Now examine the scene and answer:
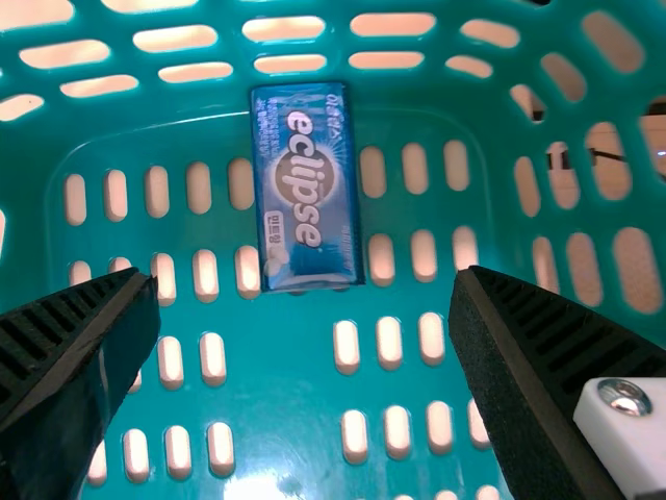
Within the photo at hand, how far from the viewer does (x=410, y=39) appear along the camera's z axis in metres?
0.13

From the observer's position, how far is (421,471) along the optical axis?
0.559ft

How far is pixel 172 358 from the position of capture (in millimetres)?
171

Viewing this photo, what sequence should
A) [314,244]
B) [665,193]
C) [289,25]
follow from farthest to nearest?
[314,244] > [289,25] > [665,193]

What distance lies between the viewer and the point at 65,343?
0.08m

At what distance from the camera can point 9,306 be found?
0.16m

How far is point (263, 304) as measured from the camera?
172mm

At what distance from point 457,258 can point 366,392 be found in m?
0.07

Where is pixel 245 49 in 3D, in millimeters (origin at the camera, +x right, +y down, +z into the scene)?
(-29, -65, 135)

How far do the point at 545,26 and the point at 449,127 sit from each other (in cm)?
6.3

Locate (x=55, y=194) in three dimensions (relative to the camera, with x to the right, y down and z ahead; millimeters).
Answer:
(-119, -21, 173)

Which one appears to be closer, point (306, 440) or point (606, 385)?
point (606, 385)

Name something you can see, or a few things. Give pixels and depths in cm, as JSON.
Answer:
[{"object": "basket", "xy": [276, 355], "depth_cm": 17.2}, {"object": "blue box", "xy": [304, 188], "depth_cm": 15.0}]

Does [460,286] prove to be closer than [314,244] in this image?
Yes

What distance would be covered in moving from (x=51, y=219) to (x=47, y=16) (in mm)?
91

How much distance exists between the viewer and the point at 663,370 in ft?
0.24

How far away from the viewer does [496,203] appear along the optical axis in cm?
17.1
